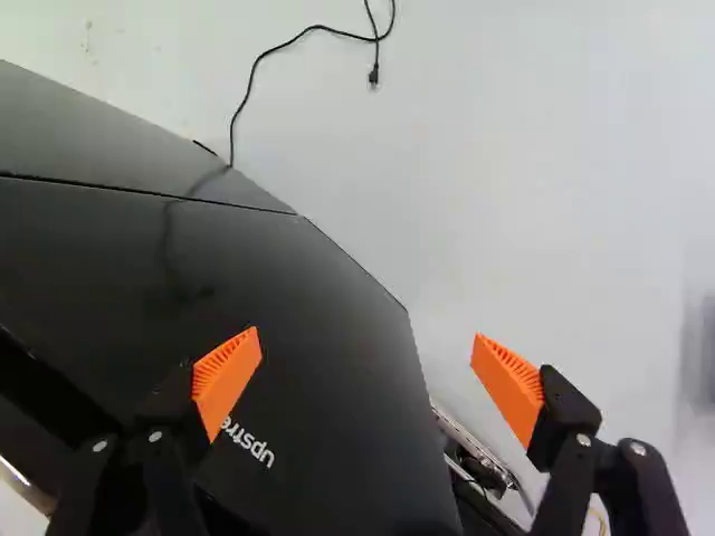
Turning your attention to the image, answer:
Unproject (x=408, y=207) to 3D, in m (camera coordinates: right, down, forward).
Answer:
(0.131, -0.228, 0.856)

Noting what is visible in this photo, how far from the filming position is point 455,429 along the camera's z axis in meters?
0.869

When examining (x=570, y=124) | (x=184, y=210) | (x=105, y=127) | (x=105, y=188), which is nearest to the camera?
(x=105, y=188)

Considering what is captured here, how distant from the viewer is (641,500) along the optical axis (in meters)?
0.080

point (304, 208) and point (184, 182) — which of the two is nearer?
point (184, 182)

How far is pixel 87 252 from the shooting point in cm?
18.2

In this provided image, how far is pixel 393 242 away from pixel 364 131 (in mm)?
355

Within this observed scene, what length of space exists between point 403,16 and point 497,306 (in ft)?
3.010

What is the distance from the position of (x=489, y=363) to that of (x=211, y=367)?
0.153m

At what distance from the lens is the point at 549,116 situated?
0.779 meters

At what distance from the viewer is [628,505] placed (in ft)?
0.291

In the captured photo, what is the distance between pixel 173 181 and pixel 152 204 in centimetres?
12.6

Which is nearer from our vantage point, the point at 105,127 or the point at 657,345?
the point at 105,127

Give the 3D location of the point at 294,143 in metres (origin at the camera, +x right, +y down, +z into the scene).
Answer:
(-0.232, -0.430, 0.850)

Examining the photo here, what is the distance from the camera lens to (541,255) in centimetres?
84.7

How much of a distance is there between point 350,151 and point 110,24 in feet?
2.953

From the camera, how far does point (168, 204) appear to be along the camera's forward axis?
318 mm

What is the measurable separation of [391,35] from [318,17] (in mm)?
222

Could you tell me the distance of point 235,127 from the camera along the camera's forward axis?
85.7cm

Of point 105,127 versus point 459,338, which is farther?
point 459,338

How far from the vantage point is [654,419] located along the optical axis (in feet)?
2.940

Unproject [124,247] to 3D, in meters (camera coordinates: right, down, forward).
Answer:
(-0.193, -0.025, 0.210)

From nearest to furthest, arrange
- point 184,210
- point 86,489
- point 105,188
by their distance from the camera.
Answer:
point 86,489
point 105,188
point 184,210
